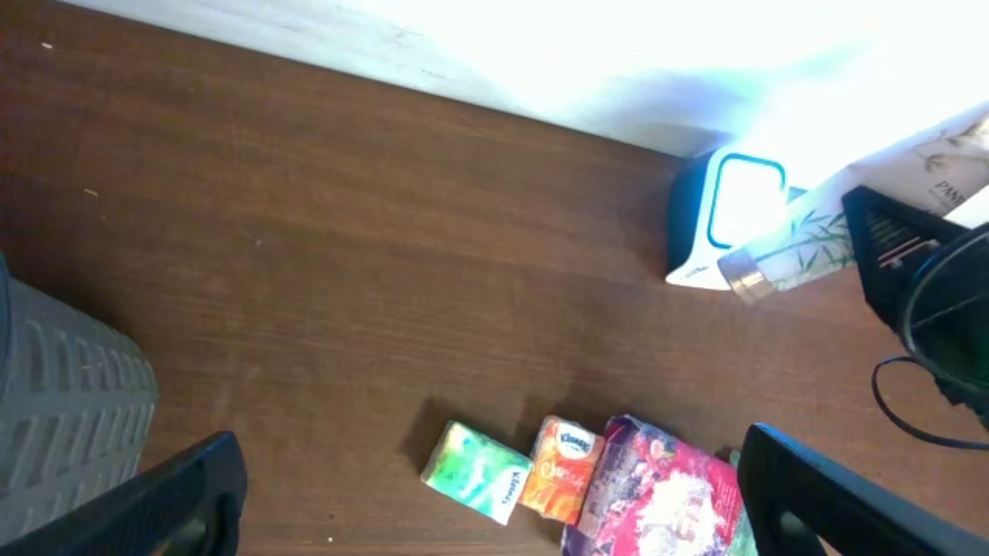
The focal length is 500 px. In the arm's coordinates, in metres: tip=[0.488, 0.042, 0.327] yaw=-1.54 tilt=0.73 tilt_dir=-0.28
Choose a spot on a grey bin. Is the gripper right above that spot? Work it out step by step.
Grey bin: pixel (78, 376)
Where the gripper would land: (384, 410)
Error right in the image ~ -0.147 m
Error up in the image ~ 0.018 m
Image right, in the arm's axes = (cos(yaw), sin(yaw)) = (cos(-1.54), sin(-1.54)) = (0.031, -1.000)
Image up, in the arm's axes = (-sin(yaw), cos(yaw)) = (1.000, 0.031)
Move = error right * image right + error up * image up = -0.147 * (0.031, -1.000) + 0.018 * (1.000, 0.031) = (0.013, 0.148) m
Goal = tip + move = (0.488, 0.042) + (0.013, 0.148) = (0.501, 0.190) m
Length of the move = sqrt(0.013**2 + 0.148**2) = 0.149 m
Lined up (within 0.02 m)? 0.149 >= 0.02, so no
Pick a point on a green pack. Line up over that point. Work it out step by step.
Green pack: pixel (475, 470)
Where the gripper would land: (384, 410)
Error right in the image ~ 0.071 m
Error up in the image ~ -0.045 m
Image right, in the arm's axes = (cos(yaw), sin(yaw)) = (cos(-1.54), sin(-1.54)) = (0.031, -1.000)
Image up, in the arm's axes = (-sin(yaw), cos(yaw)) = (1.000, 0.031)
Move = error right * image right + error up * image up = 0.071 * (0.031, -1.000) + (-0.045) * (1.000, 0.031) = (-0.043, -0.072) m
Goal = tip + move = (0.488, 0.042) + (-0.043, -0.072) = (0.445, -0.030) m
Length of the move = sqrt((-0.043)**2 + (-0.072)**2) = 0.084 m
Lined up before moving (within 0.02 m)? 0.084 >= 0.02, so no
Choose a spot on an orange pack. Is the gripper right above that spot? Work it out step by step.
Orange pack: pixel (567, 447)
Where the gripper would land: (384, 410)
Error right in the image ~ 0.151 m
Error up in the image ~ -0.030 m
Image right, in the arm's axes = (cos(yaw), sin(yaw)) = (cos(-1.54), sin(-1.54)) = (0.031, -1.000)
Image up, in the arm's axes = (-sin(yaw), cos(yaw)) = (1.000, 0.031)
Move = error right * image right + error up * image up = 0.151 * (0.031, -1.000) + (-0.030) * (1.000, 0.031) = (-0.025, -0.152) m
Goal = tip + move = (0.488, 0.042) + (-0.025, -0.152) = (0.463, -0.110) m
Length of the move = sqrt((-0.025)**2 + (-0.152)**2) = 0.154 m
Lined up (within 0.02 m)? 0.154 >= 0.02, so no
